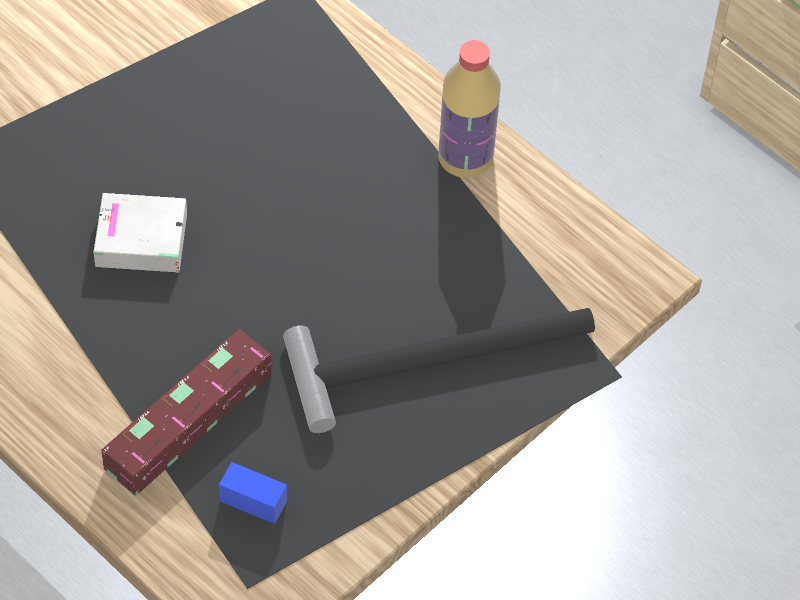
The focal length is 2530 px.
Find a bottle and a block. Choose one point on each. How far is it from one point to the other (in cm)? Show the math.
Bottle: pixel (469, 113), depth ≈ 255.6 cm
Block: pixel (253, 492), depth ≈ 239.9 cm
Offset in the image plane ≈ 42.6 cm
Depth offset = 255.6 - 239.9 = 15.7 cm
Total distance = sqrt(offset in the image plane^2 + depth offset^2) = sqrt(42.6^2 + 15.7^2) = 45.4 cm
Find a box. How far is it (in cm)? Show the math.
Pixel: (186, 412)
Edges: (114, 476), (261, 346)
Span in the image = sqrt((261 - 114)^2 + (476 - 346)^2) = 196 px
Actual span ≈ 19.3 cm
Distance from the camera = focal length * actual span / span in the image = 2530 * 19.3 / 196 = 249.1 cm
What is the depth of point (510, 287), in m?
2.575
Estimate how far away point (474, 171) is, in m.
2.641
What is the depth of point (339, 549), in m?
2.407
